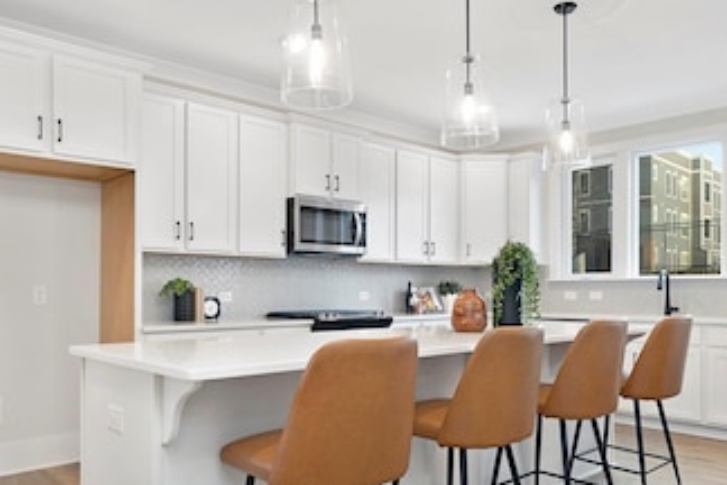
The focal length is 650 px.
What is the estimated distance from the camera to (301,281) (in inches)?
213

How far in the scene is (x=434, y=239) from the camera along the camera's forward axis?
20.4ft

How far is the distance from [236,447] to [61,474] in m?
2.46

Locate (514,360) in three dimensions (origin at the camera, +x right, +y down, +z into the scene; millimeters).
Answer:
(528, 418, 2236)

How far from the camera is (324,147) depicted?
17.5 ft

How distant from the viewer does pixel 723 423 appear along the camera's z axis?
4.62 meters

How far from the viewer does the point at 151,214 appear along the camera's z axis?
4.25 metres

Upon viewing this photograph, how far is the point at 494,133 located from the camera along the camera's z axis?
330cm

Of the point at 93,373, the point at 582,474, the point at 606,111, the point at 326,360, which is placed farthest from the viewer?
the point at 606,111

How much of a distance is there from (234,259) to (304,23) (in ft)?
8.94

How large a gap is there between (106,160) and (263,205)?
124 centimetres

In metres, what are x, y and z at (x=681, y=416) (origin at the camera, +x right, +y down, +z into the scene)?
(2.43, 1.34, 4.85)

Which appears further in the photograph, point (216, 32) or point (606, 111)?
point (606, 111)

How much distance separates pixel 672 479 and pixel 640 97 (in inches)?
119

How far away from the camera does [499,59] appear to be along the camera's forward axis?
14.7ft

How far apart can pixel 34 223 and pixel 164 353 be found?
2.54m

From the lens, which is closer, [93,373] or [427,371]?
[93,373]

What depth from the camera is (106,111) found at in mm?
3983

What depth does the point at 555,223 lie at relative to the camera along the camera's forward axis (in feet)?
20.5

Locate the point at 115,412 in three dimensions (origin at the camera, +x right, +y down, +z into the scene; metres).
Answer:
(-0.82, 0.57, 2.09)

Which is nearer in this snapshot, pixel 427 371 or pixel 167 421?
pixel 167 421

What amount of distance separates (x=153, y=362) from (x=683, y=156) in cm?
518

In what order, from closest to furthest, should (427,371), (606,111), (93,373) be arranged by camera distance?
1. (93,373)
2. (427,371)
3. (606,111)
